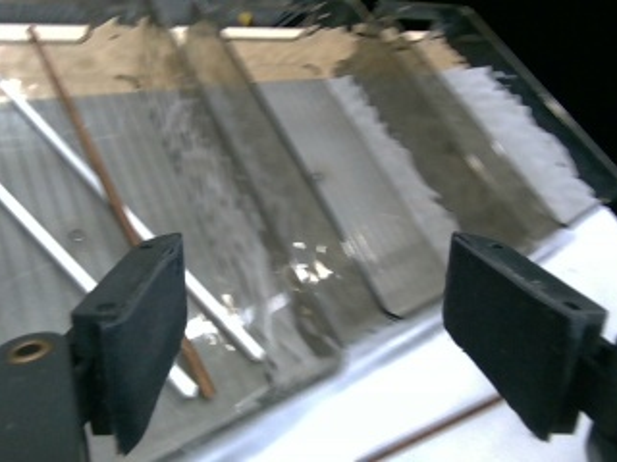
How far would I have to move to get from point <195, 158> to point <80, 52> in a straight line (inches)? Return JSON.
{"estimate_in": 4.6}
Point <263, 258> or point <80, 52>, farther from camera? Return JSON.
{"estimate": "point <80, 52>"}
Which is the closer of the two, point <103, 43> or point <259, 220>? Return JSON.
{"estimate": "point <259, 220>"}
